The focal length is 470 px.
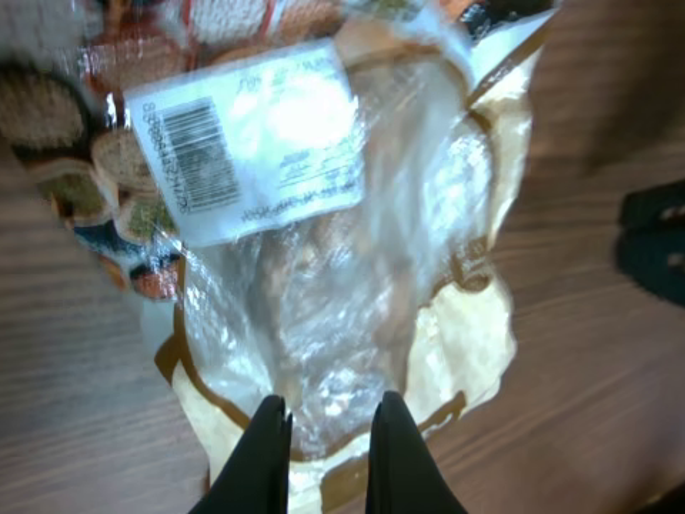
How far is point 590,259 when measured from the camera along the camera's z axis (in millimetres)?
251

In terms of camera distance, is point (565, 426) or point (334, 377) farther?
point (565, 426)

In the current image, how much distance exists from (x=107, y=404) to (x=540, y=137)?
192 mm

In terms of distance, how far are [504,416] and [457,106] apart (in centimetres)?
19.9

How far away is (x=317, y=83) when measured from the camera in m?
0.108

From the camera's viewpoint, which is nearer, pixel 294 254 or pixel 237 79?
pixel 237 79

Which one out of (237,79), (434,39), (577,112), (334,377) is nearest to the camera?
(237,79)

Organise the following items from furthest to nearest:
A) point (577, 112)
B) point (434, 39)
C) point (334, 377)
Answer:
point (577, 112), point (334, 377), point (434, 39)

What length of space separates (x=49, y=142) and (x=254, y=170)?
5.0 centimetres

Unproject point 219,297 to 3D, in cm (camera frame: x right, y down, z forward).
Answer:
(-3.4, 1.1, 12.7)

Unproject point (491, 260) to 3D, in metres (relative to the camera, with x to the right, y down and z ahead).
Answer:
(0.066, 0.002, 0.212)

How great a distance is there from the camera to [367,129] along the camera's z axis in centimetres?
12.0

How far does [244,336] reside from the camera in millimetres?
133

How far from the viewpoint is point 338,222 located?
0.415 ft

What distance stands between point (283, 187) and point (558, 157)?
0.471 feet

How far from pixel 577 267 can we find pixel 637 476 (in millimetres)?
293

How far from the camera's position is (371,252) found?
0.136m

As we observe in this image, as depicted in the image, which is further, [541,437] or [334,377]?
[541,437]

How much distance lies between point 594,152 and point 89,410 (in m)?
0.230

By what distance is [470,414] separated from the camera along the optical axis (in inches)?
9.98

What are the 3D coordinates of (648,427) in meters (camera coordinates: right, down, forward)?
(0.246, 0.138, 0.392)

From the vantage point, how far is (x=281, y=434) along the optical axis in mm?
71

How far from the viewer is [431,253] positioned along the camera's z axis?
5.95 inches
